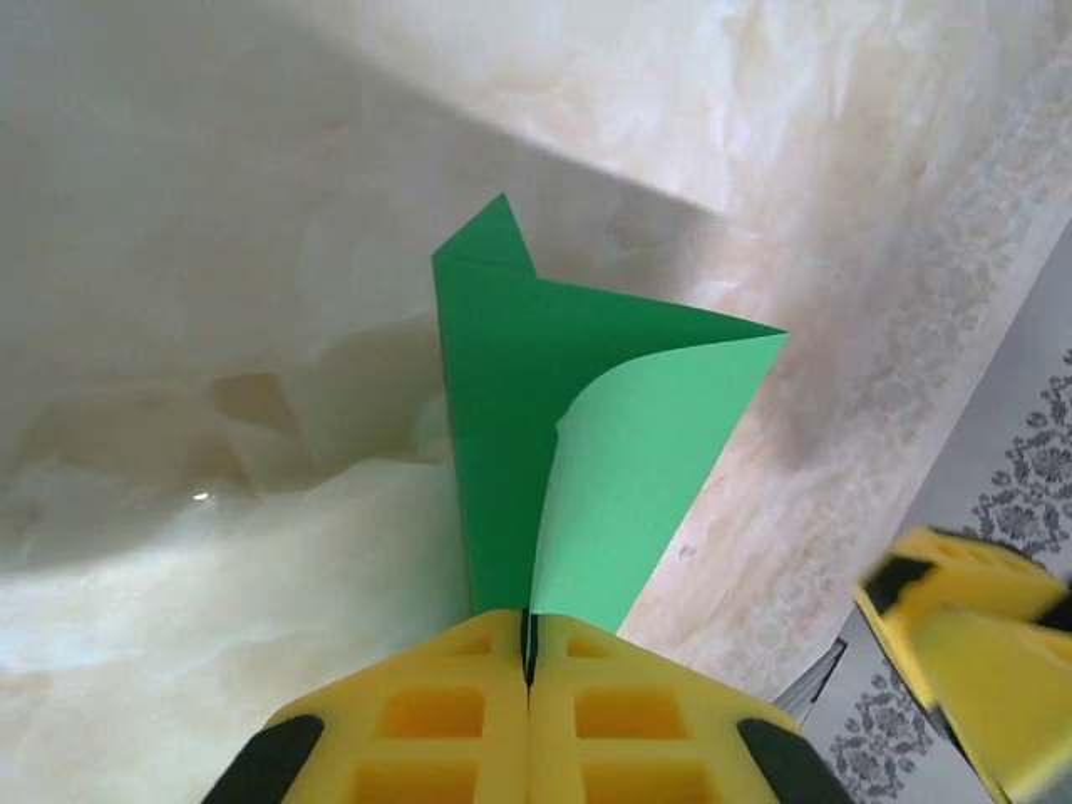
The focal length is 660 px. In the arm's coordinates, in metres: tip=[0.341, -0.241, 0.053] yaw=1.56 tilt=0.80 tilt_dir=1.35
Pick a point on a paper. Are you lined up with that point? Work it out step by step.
Paper: pixel (551, 417)
Spot straight below the gripper: (378, 515)
Offset right in the picture ~ 0.022 m
Offset up in the picture ~ 0.020 m
Picture right, in the arm's axes = (cos(yaw), sin(yaw)) = (cos(1.56), sin(1.56)) = (0.011, 1.000)
Picture up, in the arm's axes = (-sin(yaw), cos(yaw)) = (-1.000, 0.011)
Move = offset right * picture right + offset up * picture up = 0.022 * (0.011, 1.000) + 0.020 * (-1.000, 0.011) = (-0.020, 0.022) m
Goal = tip + move = (0.341, -0.241) + (-0.020, 0.022) = (0.321, -0.219) m
Length of the move = sqrt((-0.020)**2 + 0.022**2) = 0.030 m
Lined up (within 0.02 m)? 0.030 >= 0.02, so no
